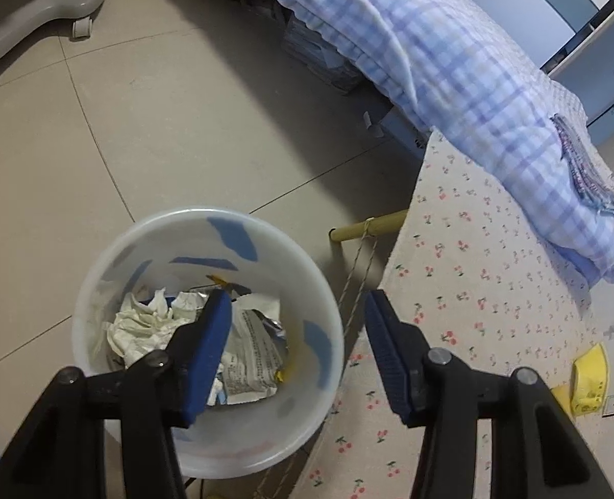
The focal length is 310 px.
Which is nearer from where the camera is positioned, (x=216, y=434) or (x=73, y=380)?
(x=73, y=380)

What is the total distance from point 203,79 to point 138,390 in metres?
0.76

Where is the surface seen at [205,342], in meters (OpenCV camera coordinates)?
(-0.030, 0.029, 0.089)

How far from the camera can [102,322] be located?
7.63 inches

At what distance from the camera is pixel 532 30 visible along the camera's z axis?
1343mm

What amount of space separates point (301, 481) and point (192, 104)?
69.5 centimetres

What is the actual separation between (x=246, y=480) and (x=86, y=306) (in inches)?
17.10

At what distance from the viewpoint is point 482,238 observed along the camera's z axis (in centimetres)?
33.5

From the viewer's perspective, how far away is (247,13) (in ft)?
2.75

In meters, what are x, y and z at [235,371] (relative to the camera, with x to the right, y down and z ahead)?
(-0.063, 0.109, 0.260)

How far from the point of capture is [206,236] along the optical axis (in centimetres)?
23.4

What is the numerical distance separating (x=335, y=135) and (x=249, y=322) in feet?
2.10

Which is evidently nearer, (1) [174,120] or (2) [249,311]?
(2) [249,311]

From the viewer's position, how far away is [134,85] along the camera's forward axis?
1.830ft

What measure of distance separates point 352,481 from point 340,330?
11.9 cm

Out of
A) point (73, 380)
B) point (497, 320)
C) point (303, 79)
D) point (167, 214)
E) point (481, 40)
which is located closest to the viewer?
point (73, 380)

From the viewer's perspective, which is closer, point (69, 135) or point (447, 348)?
point (447, 348)

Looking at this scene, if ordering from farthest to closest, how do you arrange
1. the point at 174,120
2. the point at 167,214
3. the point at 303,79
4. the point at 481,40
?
1. the point at 303,79
2. the point at 174,120
3. the point at 481,40
4. the point at 167,214

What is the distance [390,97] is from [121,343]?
0.57 meters

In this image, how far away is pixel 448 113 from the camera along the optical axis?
45.8 centimetres

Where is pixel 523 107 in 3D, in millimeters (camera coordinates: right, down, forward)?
(381, -234, 408)

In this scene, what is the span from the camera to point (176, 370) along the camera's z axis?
75mm

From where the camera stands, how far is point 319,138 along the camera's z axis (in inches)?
29.27
